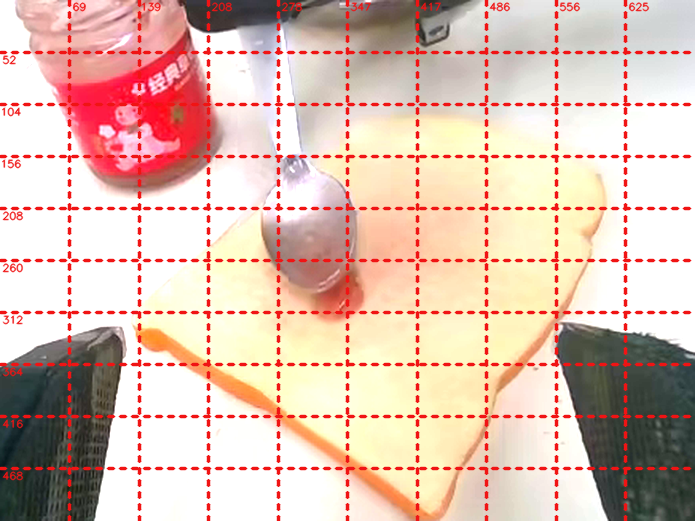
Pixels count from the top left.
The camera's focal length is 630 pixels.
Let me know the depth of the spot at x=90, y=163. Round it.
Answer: 25 cm
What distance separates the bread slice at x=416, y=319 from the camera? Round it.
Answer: 19 cm
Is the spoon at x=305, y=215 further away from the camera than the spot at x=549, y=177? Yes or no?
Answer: No
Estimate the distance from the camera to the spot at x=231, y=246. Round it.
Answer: 22 cm
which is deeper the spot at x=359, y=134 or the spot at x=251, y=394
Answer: The spot at x=359, y=134
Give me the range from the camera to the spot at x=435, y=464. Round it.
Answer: 16 cm
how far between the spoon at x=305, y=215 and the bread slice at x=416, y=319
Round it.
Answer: 5 cm
